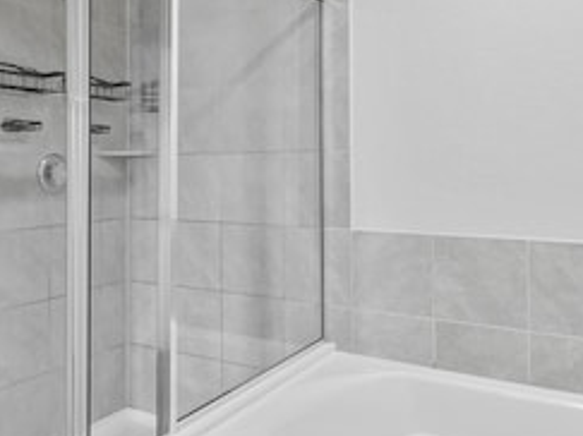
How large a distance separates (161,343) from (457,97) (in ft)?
4.19

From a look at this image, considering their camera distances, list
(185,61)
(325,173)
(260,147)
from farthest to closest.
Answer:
1. (325,173)
2. (260,147)
3. (185,61)

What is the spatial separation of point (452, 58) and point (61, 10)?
1.30m

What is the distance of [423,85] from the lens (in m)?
2.24

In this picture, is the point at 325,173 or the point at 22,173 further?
the point at 325,173

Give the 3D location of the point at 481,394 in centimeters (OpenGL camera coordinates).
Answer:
(57, -53, -209)

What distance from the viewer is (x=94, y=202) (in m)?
1.77

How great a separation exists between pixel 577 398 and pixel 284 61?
1381 mm

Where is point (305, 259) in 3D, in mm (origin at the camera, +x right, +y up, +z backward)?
(39, -142, -2348)

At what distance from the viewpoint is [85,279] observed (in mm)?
1797

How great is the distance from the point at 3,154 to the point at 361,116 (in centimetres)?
126

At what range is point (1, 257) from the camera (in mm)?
1975

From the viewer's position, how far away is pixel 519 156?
6.94ft

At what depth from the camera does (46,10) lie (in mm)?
1791

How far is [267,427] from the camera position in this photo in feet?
5.85

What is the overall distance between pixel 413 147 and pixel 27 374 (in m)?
1.49

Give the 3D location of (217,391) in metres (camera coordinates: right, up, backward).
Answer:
(-0.23, -0.50, -1.89)

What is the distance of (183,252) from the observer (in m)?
1.72

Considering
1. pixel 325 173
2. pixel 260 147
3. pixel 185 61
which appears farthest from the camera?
pixel 325 173

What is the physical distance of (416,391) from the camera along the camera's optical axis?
2.17 m

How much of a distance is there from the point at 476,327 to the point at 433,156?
1.91ft
